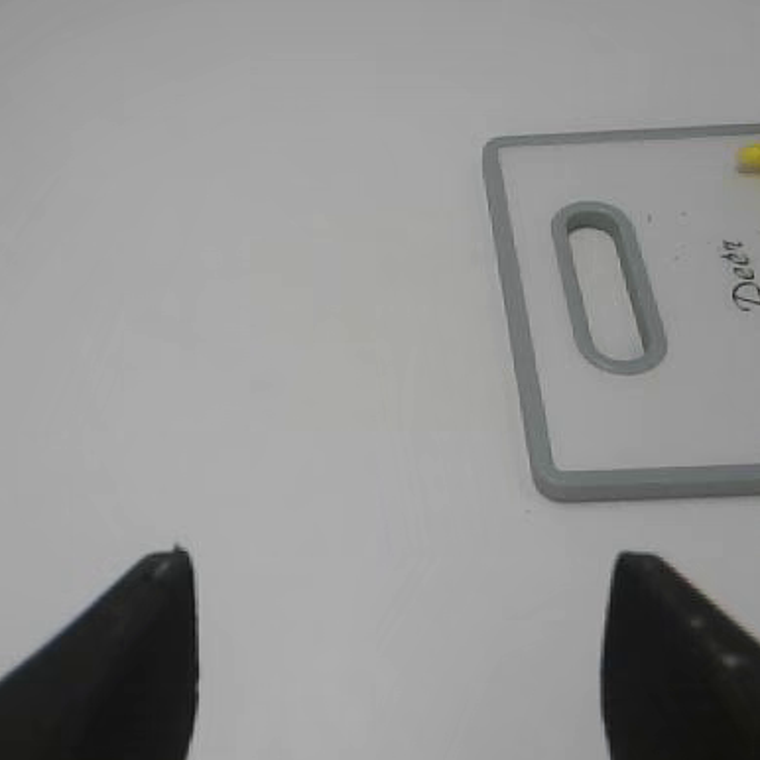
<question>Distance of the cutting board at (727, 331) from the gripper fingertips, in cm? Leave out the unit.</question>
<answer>35.2</answer>
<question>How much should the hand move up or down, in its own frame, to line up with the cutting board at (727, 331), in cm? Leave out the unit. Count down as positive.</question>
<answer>6.2</answer>
